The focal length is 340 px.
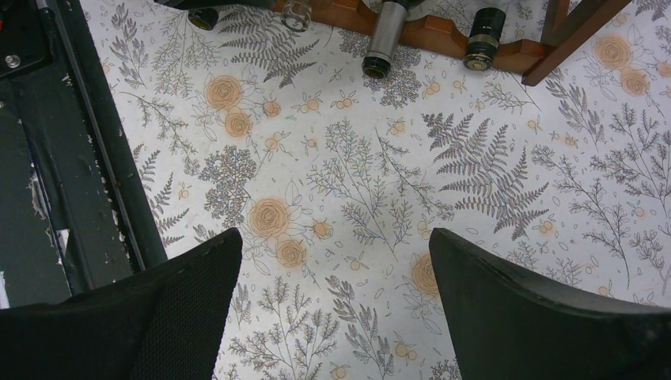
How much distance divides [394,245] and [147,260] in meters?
0.247

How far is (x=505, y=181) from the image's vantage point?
34.8 cm

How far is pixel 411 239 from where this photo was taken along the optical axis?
13.33 inches

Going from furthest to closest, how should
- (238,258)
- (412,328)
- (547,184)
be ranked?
(547,184)
(412,328)
(238,258)

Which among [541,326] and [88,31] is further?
[88,31]

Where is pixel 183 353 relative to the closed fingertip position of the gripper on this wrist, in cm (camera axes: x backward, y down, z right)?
(5.4, 2.7, -4.3)

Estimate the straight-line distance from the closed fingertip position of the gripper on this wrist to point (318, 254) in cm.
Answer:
19.4

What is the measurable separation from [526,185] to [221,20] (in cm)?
37.8

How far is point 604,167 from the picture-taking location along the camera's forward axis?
34.9 centimetres

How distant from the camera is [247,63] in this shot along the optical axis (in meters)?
0.376

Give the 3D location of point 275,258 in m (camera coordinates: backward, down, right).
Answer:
(-0.338, 0.064, -0.062)

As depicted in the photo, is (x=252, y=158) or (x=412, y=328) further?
(x=252, y=158)

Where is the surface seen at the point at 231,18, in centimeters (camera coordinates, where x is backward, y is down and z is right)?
(-38.7, -19.9, -12.2)

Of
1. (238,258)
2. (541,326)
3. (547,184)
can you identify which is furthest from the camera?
(547,184)

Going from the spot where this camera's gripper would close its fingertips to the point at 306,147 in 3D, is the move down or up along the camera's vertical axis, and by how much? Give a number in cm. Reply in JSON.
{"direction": "up", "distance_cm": 6.7}

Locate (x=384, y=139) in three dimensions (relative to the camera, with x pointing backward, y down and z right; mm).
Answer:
(-358, -57, 47)

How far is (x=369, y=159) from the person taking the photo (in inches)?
13.94

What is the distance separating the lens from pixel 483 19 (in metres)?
0.331

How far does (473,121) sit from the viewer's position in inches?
14.17

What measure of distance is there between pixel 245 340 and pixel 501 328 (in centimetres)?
29.0

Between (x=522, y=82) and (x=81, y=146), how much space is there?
0.477 meters

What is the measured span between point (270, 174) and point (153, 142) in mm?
132

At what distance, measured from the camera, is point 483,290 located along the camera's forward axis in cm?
9.8

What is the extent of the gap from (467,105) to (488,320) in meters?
0.313

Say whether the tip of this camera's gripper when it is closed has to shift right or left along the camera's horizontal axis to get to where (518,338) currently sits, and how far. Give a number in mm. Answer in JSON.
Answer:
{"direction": "right", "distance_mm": 43}

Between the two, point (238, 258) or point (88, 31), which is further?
point (88, 31)

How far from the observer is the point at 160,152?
0.360 metres
